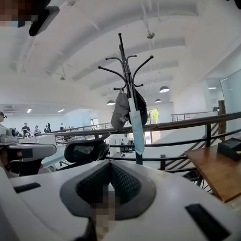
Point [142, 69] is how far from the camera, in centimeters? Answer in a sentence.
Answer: The estimated depth of point [142, 69] from the camera is 369.1 cm.
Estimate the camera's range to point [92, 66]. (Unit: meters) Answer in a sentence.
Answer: Along the camera's viewing axis, point [92, 66] is 3.099 m out.
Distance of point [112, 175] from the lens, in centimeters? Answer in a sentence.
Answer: The distance between the lens and point [112, 175] is 9.1 cm.
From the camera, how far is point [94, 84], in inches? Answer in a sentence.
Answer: The camera sees point [94, 84] at a depth of 179.2 in.
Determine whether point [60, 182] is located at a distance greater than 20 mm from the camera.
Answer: yes
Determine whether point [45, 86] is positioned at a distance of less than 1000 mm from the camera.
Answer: no
